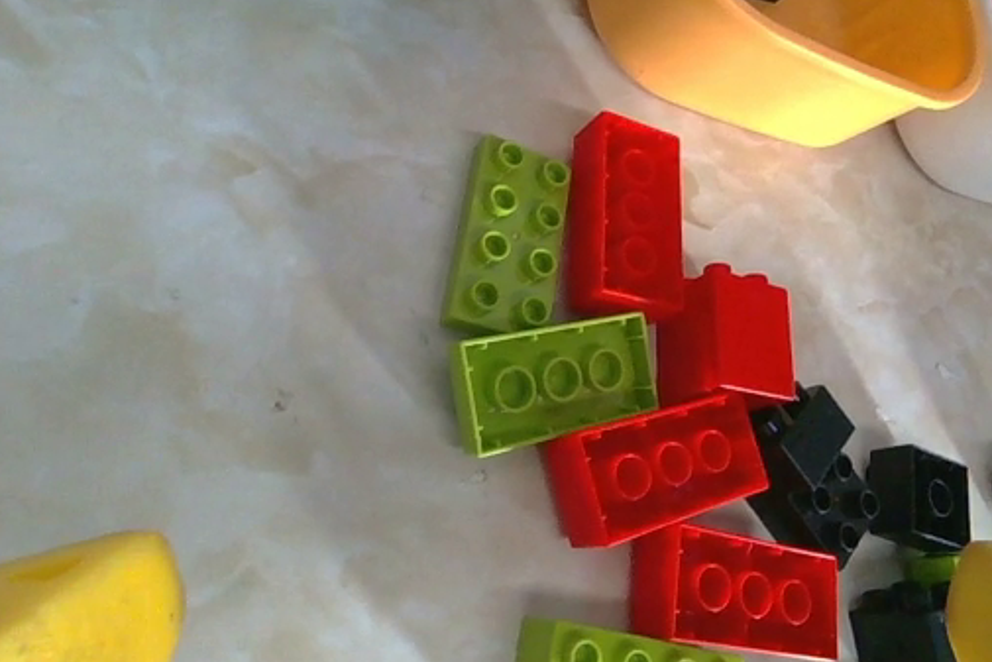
Query: Range to the loose legos?
Result: 22.3 cm
Query: Width across one of the loose legos, please.
Result: 3.1 cm
